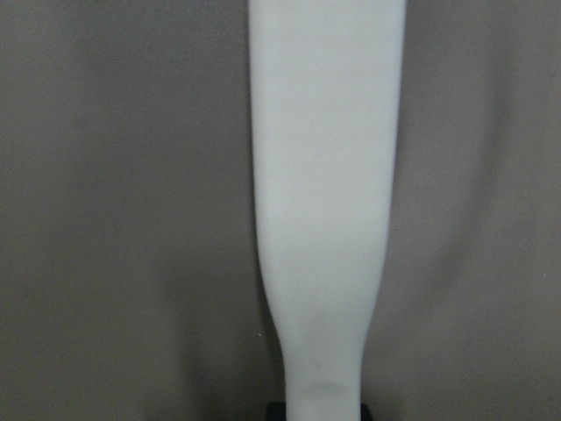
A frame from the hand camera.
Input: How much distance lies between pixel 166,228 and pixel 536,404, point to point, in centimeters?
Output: 22.5 centimeters.
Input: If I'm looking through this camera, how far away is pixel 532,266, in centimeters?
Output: 19.4 centimeters.
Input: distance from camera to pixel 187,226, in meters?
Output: 0.172 meters.
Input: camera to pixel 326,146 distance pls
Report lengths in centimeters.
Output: 13.8 centimeters.
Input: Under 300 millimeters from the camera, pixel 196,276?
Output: Yes.
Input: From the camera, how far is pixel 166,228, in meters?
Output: 0.172 meters.
